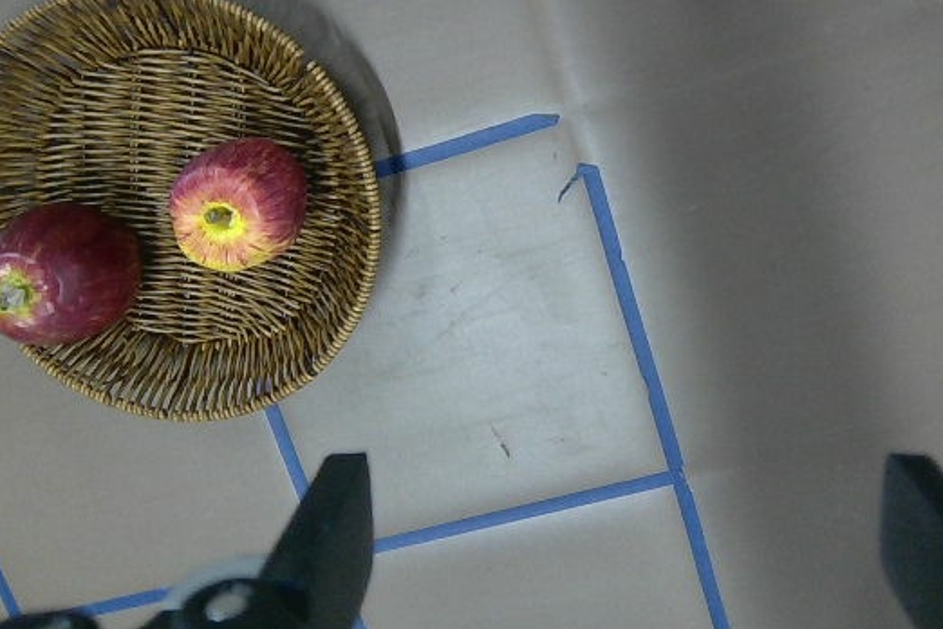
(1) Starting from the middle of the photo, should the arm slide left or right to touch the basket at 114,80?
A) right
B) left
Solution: B)
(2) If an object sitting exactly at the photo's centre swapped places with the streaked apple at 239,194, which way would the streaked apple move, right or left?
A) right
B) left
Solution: A)
